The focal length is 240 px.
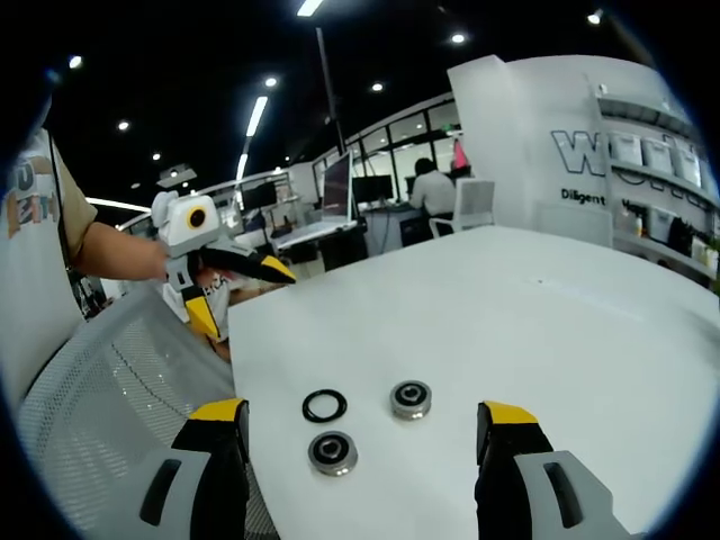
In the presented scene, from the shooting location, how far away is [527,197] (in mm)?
1753

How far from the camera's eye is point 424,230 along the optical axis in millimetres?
2069

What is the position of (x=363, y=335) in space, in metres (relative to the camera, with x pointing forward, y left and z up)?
(0.357, -0.002, -0.074)

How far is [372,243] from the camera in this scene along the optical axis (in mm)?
2120

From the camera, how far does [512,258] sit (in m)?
0.575

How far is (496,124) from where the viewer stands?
5.372 ft

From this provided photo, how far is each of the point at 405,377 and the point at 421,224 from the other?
6.420 ft

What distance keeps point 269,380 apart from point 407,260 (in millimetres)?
504

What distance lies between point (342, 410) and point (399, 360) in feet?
0.332

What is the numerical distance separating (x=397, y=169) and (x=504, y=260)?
11.759 ft

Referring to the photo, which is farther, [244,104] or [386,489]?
[244,104]

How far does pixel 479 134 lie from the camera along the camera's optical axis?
1819 mm

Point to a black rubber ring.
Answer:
(324, 406)

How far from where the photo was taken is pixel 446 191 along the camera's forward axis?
185.8 cm

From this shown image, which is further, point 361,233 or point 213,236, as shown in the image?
point 361,233

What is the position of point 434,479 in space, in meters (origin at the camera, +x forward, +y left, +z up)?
(0.139, -0.058, -0.155)

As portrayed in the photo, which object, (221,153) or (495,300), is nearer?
(495,300)

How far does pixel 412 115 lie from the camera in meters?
2.943
